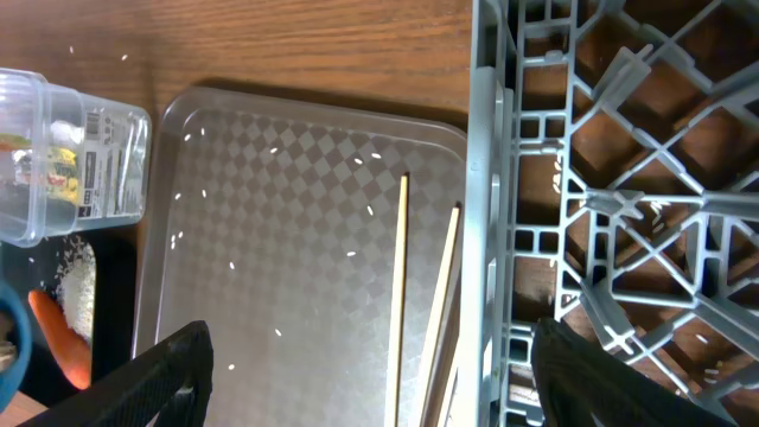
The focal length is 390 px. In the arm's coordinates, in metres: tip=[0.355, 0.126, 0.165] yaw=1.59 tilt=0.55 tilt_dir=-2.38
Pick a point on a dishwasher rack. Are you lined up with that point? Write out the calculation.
Dishwasher rack: at (724, 211)
Spot straight below the gripper: (477, 258)
Offset right in the image ≈ 0.121 m
Offset up in the image ≈ 0.034 m
Image right, in the arm's axes = (cos(yaw), sin(yaw)) = (cos(1.59), sin(1.59)) = (-0.019, 1.000)
Image up, in the arm's axes = (-sin(yaw), cos(yaw)) = (-1.000, -0.019)
Move = offset right · image right + offset up · image up = 0.121 · (-0.019, 1.000) + 0.034 · (-1.000, -0.019) = (-0.036, 0.120) m
Target = tip + move = (0.355, 0.126) + (-0.036, 0.120) = (0.319, 0.246) m
Length of the move = √((-0.036)² + 0.120²) = 0.125 m
Lined up (within 0.02 m)? 0.125 ≥ 0.02, so no
